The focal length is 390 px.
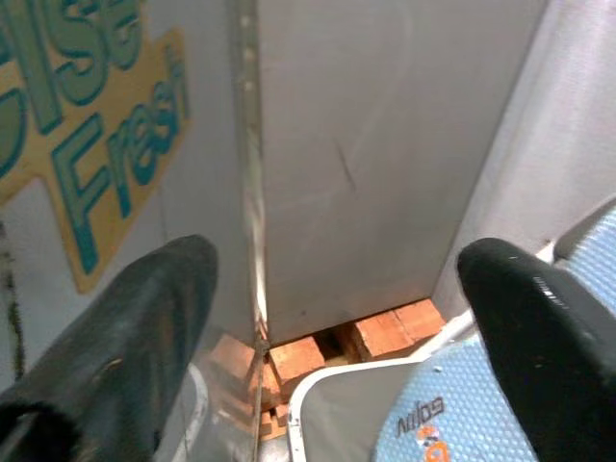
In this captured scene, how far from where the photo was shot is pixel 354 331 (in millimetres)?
791

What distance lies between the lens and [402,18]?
0.413 meters

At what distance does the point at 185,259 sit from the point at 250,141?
0.370 m

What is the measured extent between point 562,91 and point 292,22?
16.44 inches

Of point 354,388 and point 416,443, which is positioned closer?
point 416,443

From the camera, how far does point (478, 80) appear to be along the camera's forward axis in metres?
0.514

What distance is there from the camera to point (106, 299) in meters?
0.066

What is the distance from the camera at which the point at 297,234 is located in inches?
21.77

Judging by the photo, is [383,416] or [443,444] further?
[383,416]

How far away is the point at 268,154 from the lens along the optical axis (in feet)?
1.485

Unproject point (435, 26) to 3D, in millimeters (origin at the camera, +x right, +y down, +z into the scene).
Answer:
(144, -228, 435)

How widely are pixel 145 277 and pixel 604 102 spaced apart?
0.624 m

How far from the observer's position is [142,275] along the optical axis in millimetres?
72

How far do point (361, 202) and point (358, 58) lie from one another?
207mm

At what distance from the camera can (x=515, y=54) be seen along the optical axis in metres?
0.513

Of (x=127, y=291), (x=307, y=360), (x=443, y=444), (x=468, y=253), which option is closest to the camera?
(x=127, y=291)

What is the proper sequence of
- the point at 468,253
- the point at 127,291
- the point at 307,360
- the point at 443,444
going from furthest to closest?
the point at 307,360
the point at 443,444
the point at 468,253
the point at 127,291

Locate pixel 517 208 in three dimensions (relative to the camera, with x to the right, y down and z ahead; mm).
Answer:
(354, -32, 651)

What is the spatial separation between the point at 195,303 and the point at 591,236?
1.255ft

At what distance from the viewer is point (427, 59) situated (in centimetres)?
45.9

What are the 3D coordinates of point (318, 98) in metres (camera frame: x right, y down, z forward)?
(0.011, -0.144, 0.433)

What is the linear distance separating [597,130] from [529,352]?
0.581 metres

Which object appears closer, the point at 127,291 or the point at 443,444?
the point at 127,291
